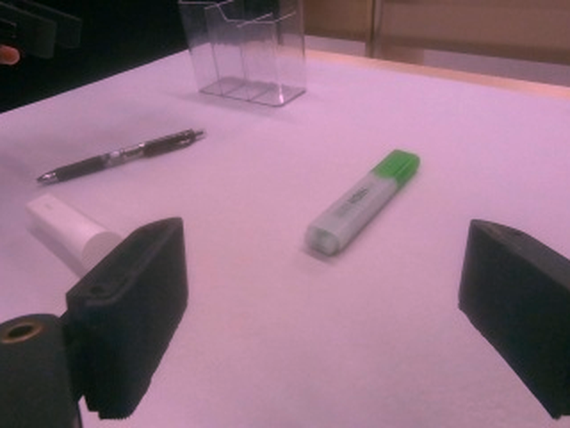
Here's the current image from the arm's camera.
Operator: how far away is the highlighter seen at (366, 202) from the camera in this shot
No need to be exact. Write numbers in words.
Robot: two hundred fifty millimetres
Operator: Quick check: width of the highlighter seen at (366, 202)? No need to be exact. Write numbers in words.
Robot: twenty-four millimetres
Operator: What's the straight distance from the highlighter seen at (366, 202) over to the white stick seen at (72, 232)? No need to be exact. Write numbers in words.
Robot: one hundred eighty-four millimetres
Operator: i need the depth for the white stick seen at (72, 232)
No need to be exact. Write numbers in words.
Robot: two hundred thirty-six millimetres
